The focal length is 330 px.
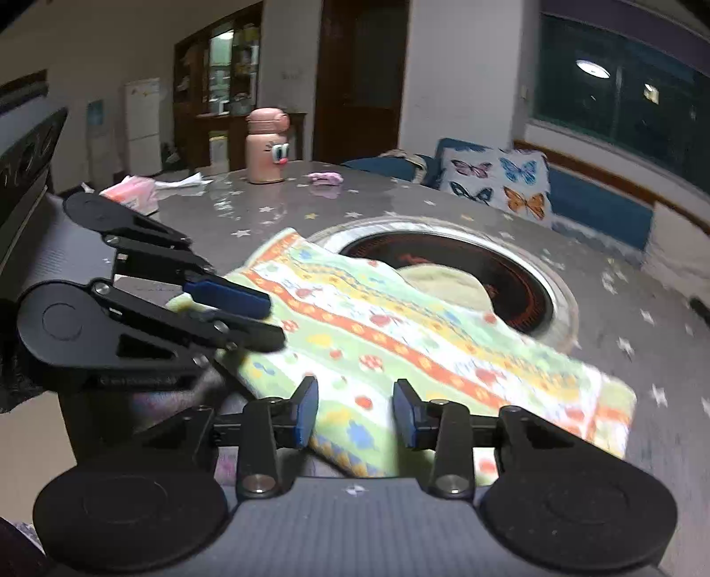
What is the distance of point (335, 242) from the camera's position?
1.275ft

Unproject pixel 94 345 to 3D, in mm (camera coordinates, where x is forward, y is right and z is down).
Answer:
(94, -97, 14)

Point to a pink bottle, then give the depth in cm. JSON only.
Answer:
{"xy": [266, 146], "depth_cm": 55.8}

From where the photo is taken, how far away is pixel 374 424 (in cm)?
15.1

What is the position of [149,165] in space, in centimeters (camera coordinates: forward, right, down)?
(353.3, -277.5, -192.1)

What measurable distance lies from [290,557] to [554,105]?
9.441 ft

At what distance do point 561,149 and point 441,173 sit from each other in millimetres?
1130

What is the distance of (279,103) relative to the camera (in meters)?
2.622

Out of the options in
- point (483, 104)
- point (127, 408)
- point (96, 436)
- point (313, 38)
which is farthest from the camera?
point (313, 38)

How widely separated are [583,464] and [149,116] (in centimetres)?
492.4

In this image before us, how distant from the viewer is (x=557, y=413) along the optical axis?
16.6 cm

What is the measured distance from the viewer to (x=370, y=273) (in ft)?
0.895

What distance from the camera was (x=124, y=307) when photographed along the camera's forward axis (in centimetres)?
11.8

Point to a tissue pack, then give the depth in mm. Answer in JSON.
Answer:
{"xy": [133, 191], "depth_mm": 397}

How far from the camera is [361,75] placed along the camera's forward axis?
2250mm

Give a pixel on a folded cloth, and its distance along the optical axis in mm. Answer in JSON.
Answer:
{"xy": [400, 337], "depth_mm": 205}

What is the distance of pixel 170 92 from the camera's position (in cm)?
345.6

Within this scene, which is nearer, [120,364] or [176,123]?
[120,364]

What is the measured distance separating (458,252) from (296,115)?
2.704 meters

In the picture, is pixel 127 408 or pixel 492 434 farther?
pixel 127 408
